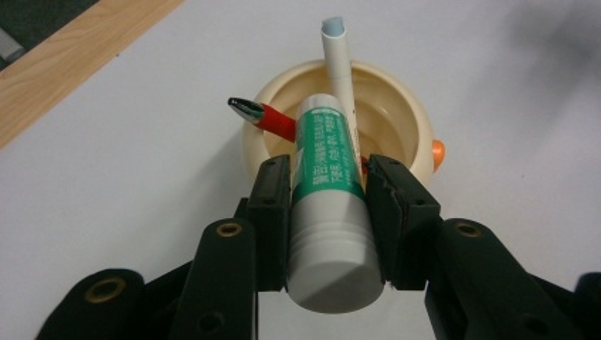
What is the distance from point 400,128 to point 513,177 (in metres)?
0.14

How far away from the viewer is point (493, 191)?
0.25m

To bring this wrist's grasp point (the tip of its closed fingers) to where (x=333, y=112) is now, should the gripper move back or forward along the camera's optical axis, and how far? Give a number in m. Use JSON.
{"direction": "forward", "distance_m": 0.021}

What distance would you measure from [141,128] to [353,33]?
21.9 centimetres

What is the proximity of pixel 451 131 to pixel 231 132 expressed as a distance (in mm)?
190

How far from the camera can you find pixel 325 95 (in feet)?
0.52

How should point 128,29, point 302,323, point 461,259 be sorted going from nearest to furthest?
point 461,259, point 302,323, point 128,29

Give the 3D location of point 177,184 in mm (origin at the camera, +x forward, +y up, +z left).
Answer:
(243, -12, 96)

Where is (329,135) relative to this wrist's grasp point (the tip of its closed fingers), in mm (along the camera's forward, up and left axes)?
(-10, 18, 1)

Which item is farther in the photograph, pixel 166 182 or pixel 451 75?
pixel 451 75

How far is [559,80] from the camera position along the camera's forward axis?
0.29 m

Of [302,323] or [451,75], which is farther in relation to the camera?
[451,75]

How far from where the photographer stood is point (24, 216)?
0.23 m

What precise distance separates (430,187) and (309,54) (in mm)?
164

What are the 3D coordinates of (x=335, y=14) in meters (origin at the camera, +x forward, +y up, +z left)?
(0.314, 0.159, -0.037)

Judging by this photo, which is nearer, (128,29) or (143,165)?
(143,165)

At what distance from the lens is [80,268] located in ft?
0.72

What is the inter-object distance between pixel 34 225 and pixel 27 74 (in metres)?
0.17

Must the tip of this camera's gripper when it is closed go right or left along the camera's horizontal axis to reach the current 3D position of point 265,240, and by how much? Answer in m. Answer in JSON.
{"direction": "left", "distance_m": 0.019}

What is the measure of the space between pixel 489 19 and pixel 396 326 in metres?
0.32

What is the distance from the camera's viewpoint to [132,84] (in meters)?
0.28

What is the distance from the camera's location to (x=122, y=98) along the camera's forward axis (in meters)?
0.27

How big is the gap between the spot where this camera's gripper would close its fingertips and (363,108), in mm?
106

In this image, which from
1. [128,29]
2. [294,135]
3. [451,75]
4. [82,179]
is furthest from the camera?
[128,29]

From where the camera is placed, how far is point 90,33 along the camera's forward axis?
326 millimetres

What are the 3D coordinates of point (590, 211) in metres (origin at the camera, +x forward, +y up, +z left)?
(0.242, -0.033, -0.231)

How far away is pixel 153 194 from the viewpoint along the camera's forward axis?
24.0 cm
